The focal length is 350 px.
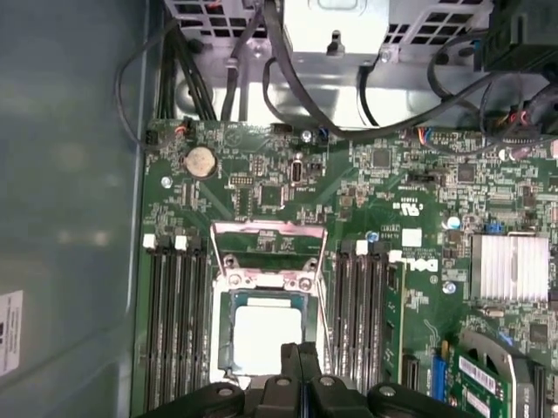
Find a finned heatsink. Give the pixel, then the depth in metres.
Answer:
(510, 266), 0.224 metres

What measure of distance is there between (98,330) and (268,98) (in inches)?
7.25

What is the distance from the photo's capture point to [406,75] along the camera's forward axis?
0.252m

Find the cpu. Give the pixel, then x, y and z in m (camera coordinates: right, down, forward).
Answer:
(266, 335), at (-0.008, 0.080, 0.225)

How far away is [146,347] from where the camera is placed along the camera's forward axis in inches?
9.17

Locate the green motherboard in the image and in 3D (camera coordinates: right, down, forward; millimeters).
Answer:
(261, 196), at (-11, -12, 237)

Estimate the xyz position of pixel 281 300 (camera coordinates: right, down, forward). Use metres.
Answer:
(0.002, 0.057, 0.228)

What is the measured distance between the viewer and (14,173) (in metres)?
0.127

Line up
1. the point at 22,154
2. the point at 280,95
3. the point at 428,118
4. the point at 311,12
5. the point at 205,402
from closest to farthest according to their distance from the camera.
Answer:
1. the point at 205,402
2. the point at 22,154
3. the point at 311,12
4. the point at 428,118
5. the point at 280,95

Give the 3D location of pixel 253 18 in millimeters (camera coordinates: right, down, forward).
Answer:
(-16, -126, 221)

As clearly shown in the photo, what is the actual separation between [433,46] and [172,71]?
192mm

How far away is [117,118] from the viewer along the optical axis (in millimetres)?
204

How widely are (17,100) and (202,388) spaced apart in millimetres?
123

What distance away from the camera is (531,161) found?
0.235 m

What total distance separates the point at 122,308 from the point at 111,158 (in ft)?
0.314

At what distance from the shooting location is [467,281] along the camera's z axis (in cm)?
23.3

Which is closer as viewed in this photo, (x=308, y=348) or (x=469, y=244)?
(x=308, y=348)

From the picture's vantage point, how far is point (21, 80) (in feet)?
0.422

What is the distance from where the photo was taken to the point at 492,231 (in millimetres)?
228

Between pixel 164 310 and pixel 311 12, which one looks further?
pixel 164 310
